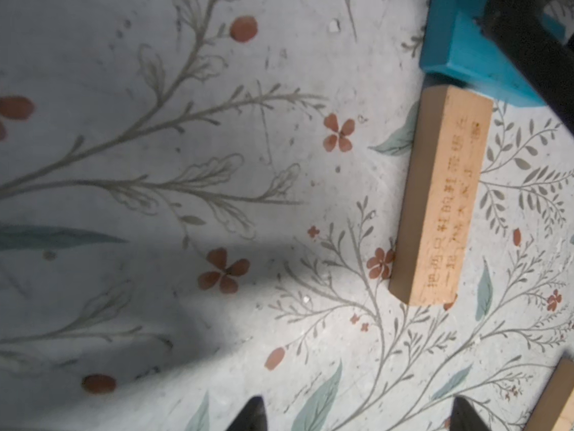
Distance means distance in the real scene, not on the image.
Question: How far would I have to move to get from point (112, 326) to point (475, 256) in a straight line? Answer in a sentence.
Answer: The distance of point (112, 326) from point (475, 256) is about 13.9 centimetres.

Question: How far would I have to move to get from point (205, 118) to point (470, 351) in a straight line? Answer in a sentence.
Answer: The distance of point (205, 118) from point (470, 351) is about 15.5 centimetres.

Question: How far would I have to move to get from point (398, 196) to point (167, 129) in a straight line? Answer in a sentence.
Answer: The distance of point (398, 196) from point (167, 129) is about 7.8 centimetres.

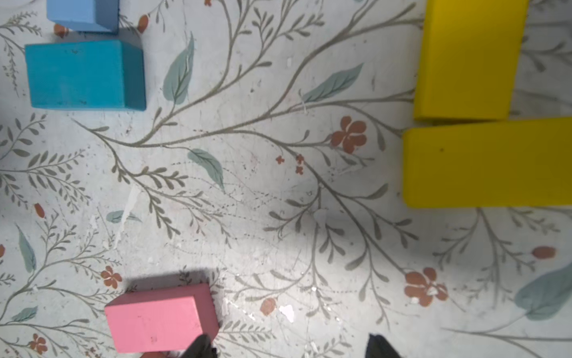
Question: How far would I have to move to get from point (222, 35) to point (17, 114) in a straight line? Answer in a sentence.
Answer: The distance of point (222, 35) from point (17, 114) is about 14.3 centimetres.

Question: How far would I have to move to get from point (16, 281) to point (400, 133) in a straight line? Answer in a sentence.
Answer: The distance of point (16, 281) from point (400, 133) is about 26.3 centimetres.

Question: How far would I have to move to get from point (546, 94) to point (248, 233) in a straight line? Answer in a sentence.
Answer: The distance of point (546, 94) from point (248, 233) is about 14.2 centimetres.

